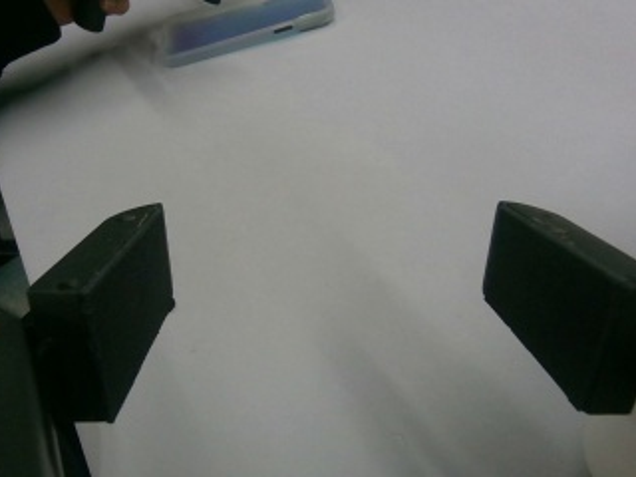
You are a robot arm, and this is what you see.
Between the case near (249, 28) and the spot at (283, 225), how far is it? 21.9 cm
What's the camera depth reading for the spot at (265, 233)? 22.3 cm
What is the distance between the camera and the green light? not in view
